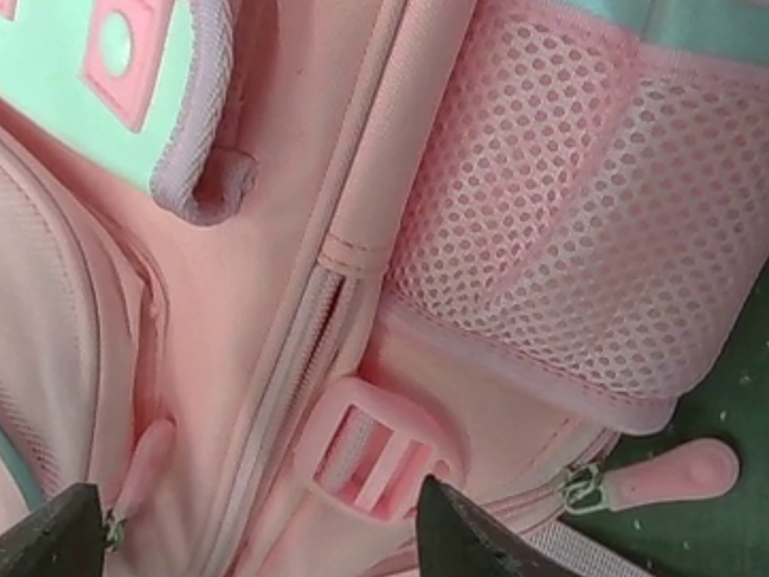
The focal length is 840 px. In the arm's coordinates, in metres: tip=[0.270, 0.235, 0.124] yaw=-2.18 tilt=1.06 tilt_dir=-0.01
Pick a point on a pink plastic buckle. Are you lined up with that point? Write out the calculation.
Pink plastic buckle: pixel (365, 448)
Going straight down, the gripper lands at: (466, 459)
Offset right in the picture: about -0.021 m
Offset up in the picture: about 0.002 m
Picture right, in the arm's axes = (cos(yaw), sin(yaw)) = (cos(-2.18), sin(-2.18)) = (-0.572, -0.820)
Picture up, in the arm's axes = (-sin(yaw), cos(yaw)) = (0.820, -0.572)
Move = offset right * picture right + offset up * picture up = -0.021 * (-0.572, -0.820) + 0.002 * (0.820, -0.572) = (0.014, 0.016) m
Goal = tip + move = (0.270, 0.235) + (0.014, 0.016) = (0.284, 0.251) m
Distance to move = sqrt(0.014^2 + 0.016^2) = 0.021 m
Lined up (within 0.02 m)? 0.021 >= 0.02, so no
